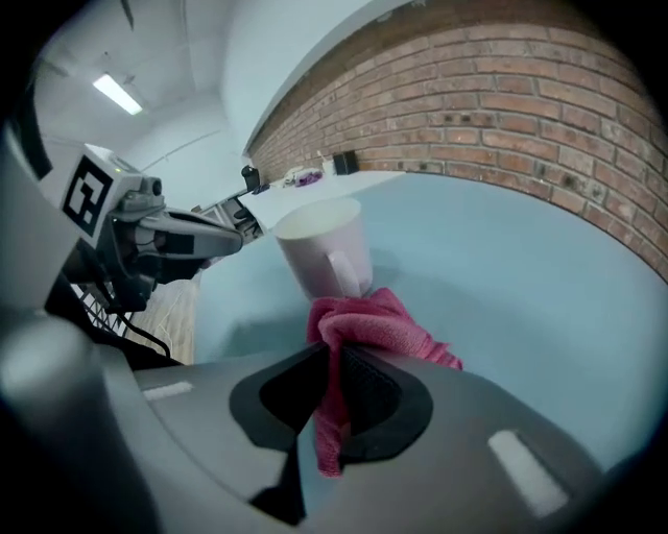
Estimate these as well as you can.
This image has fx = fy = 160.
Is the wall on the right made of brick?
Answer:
Yes, it is
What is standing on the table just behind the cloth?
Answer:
A white mug
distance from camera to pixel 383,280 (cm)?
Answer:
18.6 cm.
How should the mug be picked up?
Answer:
Gently, by its handle or sides
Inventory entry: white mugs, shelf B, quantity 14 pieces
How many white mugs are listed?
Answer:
14 pieces
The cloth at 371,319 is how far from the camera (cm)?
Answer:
10.2 cm.
